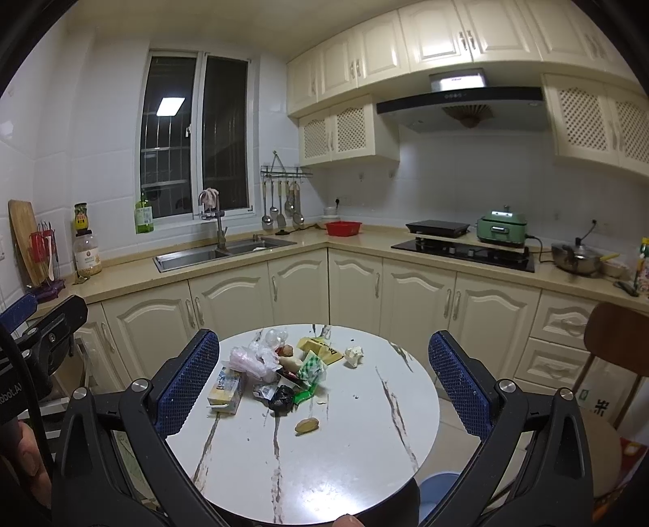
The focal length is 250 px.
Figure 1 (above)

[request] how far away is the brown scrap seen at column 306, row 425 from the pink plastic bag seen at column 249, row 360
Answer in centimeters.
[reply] 16.1 centimeters.
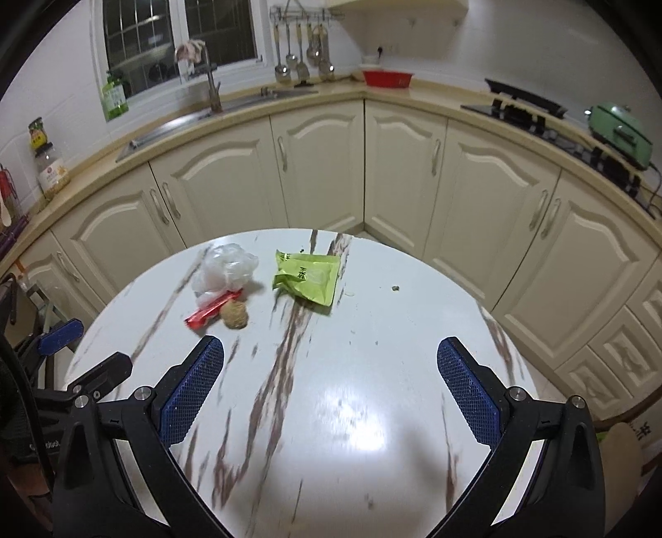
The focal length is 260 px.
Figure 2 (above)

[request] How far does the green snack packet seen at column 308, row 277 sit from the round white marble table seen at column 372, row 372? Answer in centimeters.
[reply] 11.3 centimeters.
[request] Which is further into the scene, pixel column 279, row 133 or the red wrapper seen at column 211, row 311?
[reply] Pixel column 279, row 133.
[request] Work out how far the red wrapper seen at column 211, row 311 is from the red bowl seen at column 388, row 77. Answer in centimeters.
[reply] 118.3 centimeters.
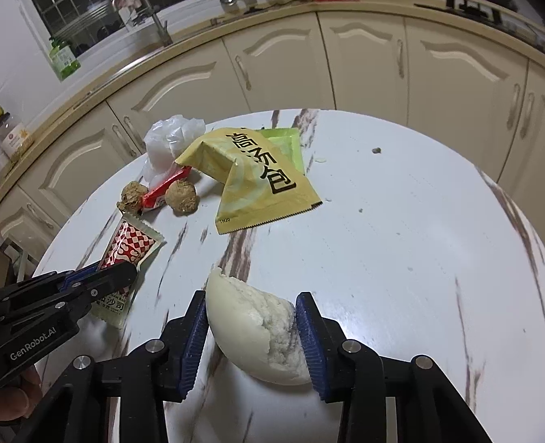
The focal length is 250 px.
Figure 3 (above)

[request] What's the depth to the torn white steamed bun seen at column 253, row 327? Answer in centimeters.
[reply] 9.2 centimeters.
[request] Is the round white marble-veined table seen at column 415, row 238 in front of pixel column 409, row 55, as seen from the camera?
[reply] Yes.
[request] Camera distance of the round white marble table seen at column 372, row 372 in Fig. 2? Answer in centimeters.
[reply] 20.3 centimeters.
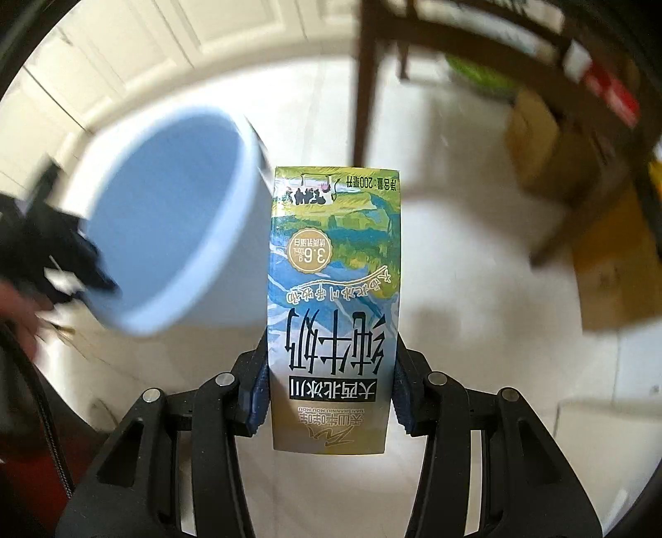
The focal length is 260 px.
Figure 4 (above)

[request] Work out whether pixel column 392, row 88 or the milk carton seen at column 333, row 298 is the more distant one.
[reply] Pixel column 392, row 88.
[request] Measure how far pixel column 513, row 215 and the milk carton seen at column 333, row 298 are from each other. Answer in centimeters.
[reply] 55.3 centimeters.
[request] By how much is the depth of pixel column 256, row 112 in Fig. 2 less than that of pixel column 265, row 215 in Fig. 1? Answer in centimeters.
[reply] 111.8 centimeters.
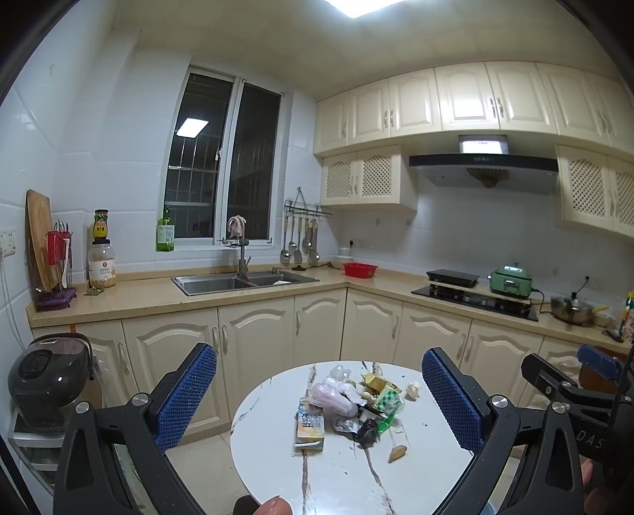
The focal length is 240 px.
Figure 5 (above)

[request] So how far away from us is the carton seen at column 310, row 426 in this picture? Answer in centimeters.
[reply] 42.6 centimeters.
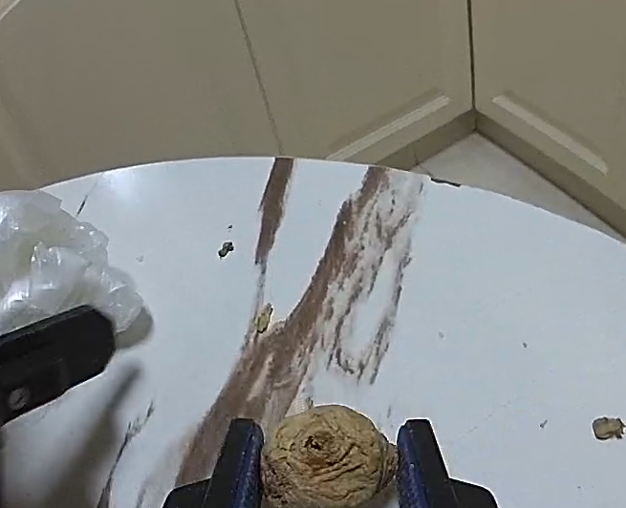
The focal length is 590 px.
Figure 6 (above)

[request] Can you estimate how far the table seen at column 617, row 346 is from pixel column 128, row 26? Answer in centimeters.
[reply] 74.1 centimeters.
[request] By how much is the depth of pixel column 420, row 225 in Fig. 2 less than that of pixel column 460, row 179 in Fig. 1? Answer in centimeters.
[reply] 28.9 centimeters.
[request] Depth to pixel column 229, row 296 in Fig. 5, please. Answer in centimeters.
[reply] 103.2 centimeters.
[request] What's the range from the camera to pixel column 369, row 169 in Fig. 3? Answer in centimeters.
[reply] 18.3 centimeters.
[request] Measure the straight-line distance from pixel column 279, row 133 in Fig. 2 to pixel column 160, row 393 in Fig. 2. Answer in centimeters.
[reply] 91.0 centimeters.
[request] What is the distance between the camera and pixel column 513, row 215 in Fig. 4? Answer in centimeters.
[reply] 44.8 centimeters.
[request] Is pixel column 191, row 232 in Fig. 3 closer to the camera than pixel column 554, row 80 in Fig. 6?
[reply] Yes.
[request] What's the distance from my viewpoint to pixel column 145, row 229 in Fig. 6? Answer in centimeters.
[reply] 20.1 centimeters.
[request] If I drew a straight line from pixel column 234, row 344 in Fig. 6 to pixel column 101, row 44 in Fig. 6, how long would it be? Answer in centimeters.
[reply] 67.8 centimeters.
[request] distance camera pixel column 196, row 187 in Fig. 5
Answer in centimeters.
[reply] 137.9 centimeters.
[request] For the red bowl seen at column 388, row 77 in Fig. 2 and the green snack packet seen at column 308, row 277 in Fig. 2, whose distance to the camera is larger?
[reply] The red bowl.
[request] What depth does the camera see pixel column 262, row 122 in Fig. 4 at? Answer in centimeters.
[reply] 60.1 centimeters.
